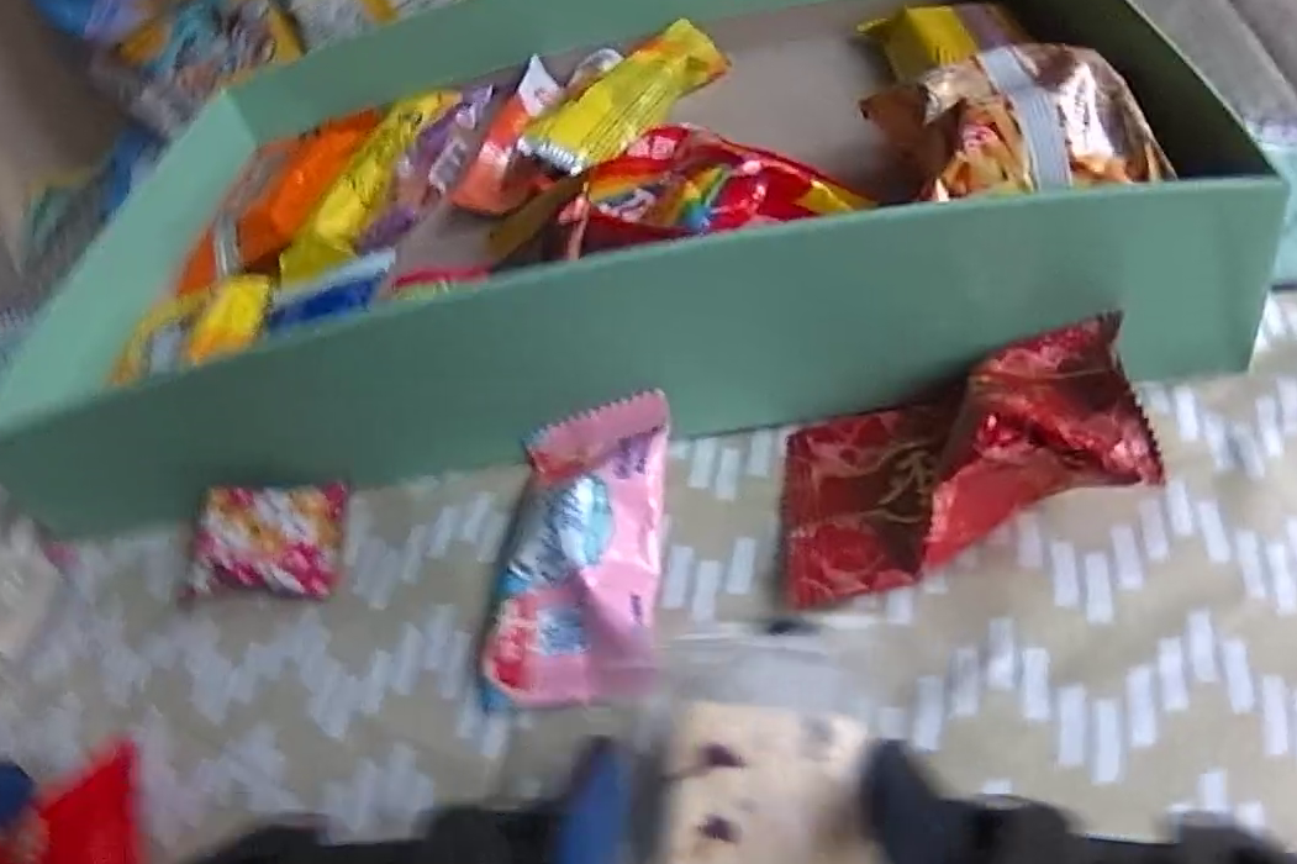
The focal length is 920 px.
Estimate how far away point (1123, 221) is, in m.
0.17
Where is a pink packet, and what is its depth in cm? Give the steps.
Position in the image: (583, 570)
Opposite edges: (511, 545), (660, 554)
Apparent size = sqrt((660 - 511)**2 + (554 - 545)**2) = 149 px
True size ~ 3.4 cm
Depth = focal length * true size / apparent size = 920 * 3.4 / 149 = 21.0 cm
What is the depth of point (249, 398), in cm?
21.0
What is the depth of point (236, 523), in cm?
22.6
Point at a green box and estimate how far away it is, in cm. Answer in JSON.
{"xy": [829, 315], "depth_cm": 19.5}
